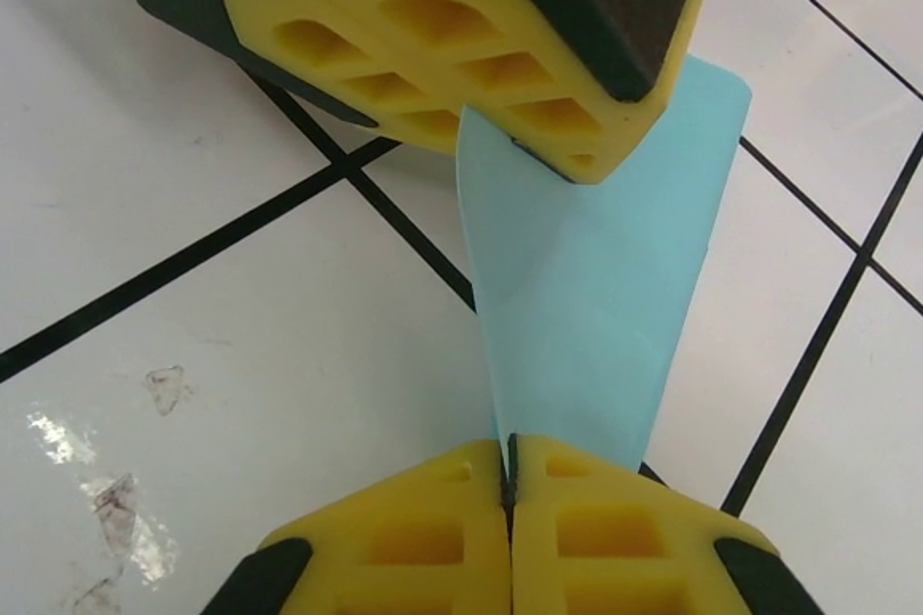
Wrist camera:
Is the paper at (601, 298) left or right of the gripper, and by how much?
2 cm to the right
Is the gripper going to be short of the paper at (601, 298) even after moving 2 cm in the direction it points?
[A] Yes
[B] No
[A]
